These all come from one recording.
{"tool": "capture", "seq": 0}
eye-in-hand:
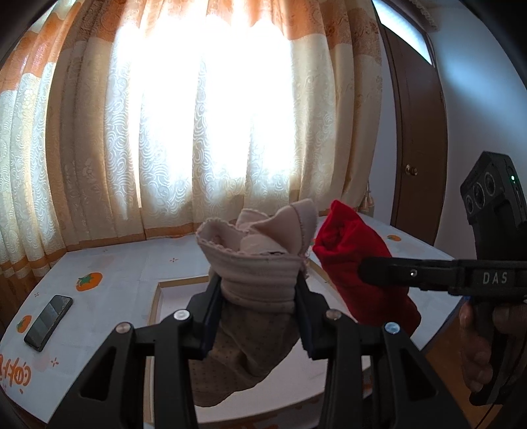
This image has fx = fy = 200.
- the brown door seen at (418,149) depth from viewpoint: 33 in
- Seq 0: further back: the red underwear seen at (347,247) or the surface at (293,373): The surface at (293,373)
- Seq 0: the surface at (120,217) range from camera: 20 in
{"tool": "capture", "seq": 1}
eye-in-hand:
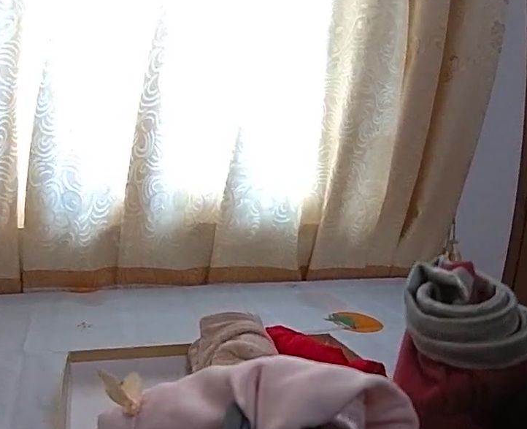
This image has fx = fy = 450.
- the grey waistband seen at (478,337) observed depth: 5 in
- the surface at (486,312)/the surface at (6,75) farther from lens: The surface at (6,75)
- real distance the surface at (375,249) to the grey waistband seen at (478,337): 29 in
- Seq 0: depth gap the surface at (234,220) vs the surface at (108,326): 16 in
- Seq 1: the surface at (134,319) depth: 23 in
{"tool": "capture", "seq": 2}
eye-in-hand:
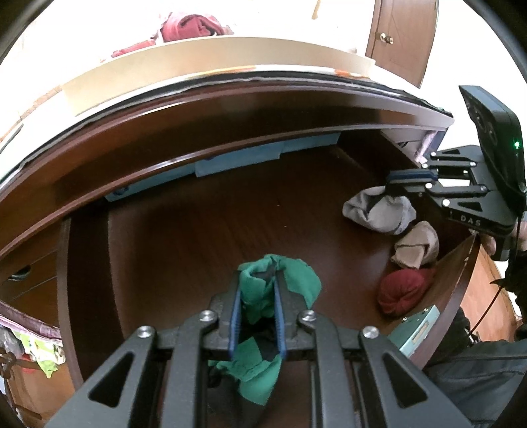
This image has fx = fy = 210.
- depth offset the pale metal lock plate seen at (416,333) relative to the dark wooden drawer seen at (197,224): -5 in
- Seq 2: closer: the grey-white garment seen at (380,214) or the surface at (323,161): The grey-white garment seen at (380,214)
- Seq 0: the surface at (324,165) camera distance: 25 in
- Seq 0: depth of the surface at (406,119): 30 in
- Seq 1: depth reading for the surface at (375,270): 34 in
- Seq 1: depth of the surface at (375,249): 34 in
